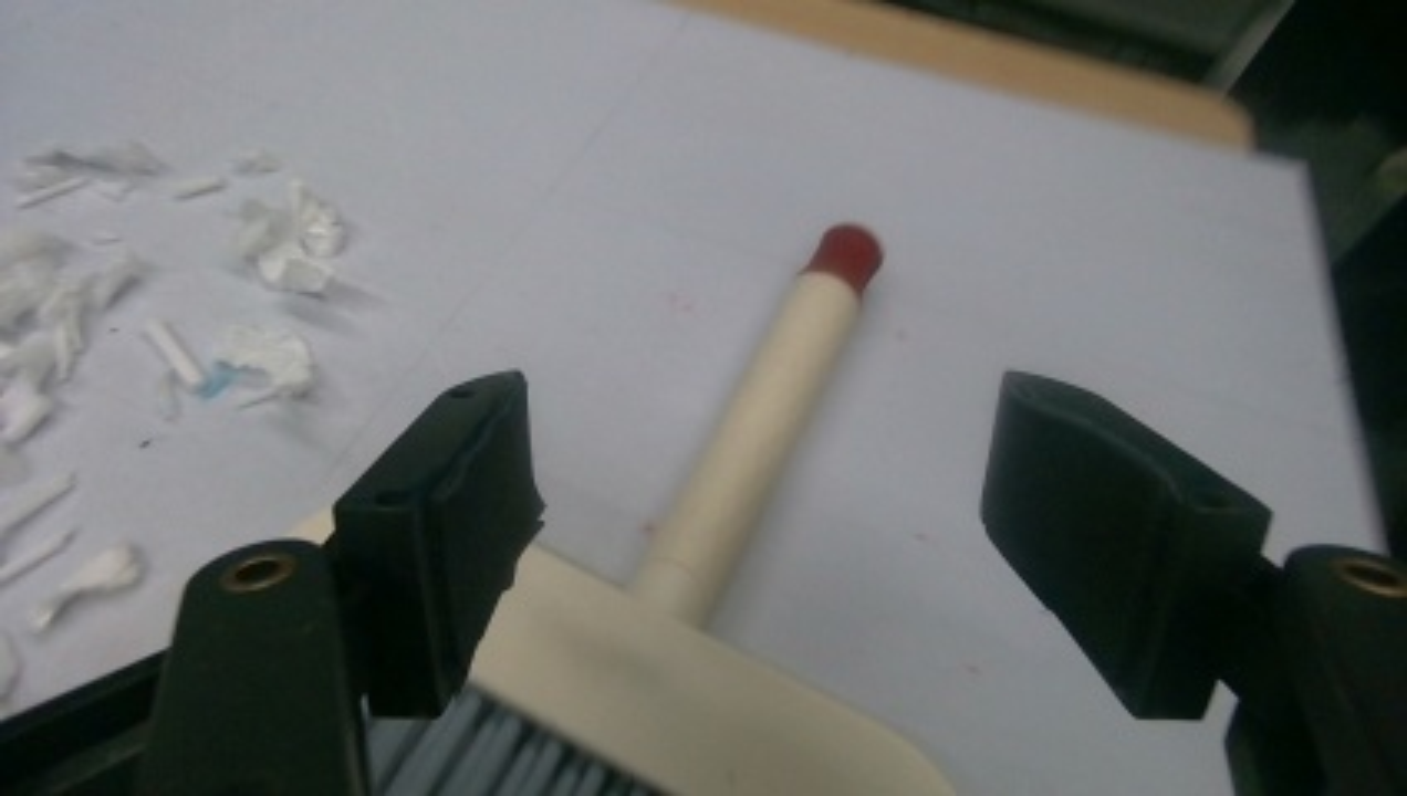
- What width must the gripper clear to close on the brush handle?
[1] 2.2 centimeters [2] 4.6 centimeters
- [1] 2.2 centimeters
